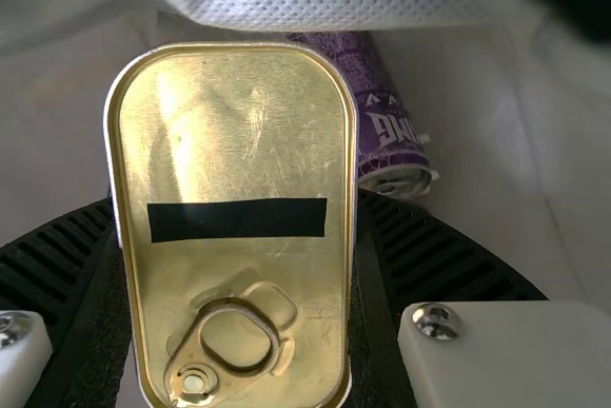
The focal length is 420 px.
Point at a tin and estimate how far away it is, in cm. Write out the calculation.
Location: (230, 136)
Opposite edges: (118, 234), (353, 234)
Size in pixels = 353 - 118 = 235 px
Actual size: about 5.3 cm
Depth = focal length * actual size / size in pixels = 420 * 5.3 / 235 = 9.5 cm
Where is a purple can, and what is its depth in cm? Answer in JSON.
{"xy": [394, 170], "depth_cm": 21.7}
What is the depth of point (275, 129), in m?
0.090
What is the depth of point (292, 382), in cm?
10.0
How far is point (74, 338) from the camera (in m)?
0.070
